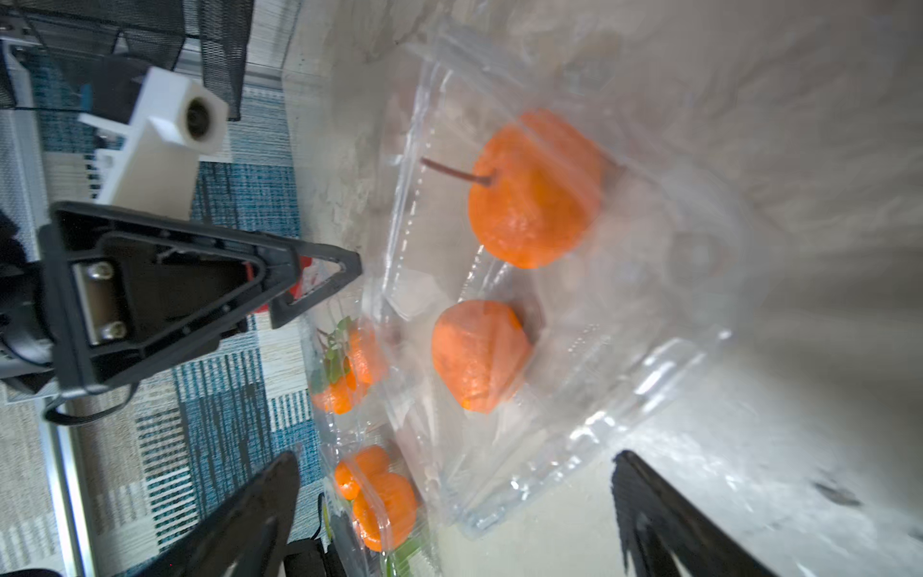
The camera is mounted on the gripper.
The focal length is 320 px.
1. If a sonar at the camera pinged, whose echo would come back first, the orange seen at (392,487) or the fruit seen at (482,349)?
the fruit
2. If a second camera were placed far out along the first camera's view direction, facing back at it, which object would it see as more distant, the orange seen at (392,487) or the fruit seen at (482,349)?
the fruit
